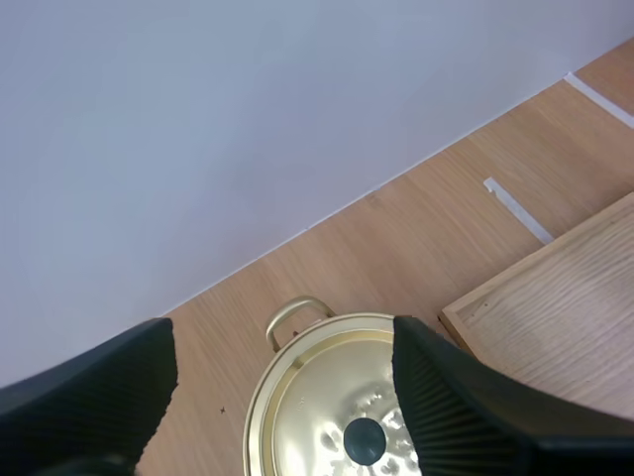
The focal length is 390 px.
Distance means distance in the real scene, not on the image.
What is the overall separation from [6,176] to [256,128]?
0.479ft

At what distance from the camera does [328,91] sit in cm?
27.8

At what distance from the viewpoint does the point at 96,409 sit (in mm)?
75

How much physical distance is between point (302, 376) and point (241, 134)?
17.9cm

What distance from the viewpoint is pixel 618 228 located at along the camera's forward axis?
35.3 cm

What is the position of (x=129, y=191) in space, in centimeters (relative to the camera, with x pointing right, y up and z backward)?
(-13.0, 3.0, -25.6)

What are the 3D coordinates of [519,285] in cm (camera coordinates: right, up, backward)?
(17.7, -4.3, -34.6)

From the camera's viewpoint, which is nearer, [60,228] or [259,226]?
[60,228]

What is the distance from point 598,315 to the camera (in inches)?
12.76

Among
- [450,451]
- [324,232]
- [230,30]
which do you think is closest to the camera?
[450,451]

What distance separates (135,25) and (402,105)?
0.221 metres

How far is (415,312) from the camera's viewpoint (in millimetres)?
360

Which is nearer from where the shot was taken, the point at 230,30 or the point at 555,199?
the point at 230,30

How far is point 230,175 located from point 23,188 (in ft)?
0.417

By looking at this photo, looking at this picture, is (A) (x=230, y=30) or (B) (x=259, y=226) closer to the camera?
(A) (x=230, y=30)

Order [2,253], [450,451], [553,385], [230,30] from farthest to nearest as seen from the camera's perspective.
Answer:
1. [553,385]
2. [2,253]
3. [230,30]
4. [450,451]

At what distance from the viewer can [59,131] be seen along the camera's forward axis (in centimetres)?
20.2

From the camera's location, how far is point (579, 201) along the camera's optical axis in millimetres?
379

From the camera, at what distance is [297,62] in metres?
0.246

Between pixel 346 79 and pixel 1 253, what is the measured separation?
25.6 centimetres

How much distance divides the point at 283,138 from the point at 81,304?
0.722ft

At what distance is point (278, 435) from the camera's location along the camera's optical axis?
0.268m

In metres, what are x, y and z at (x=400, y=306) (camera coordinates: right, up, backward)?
(0.073, -0.066, -0.366)
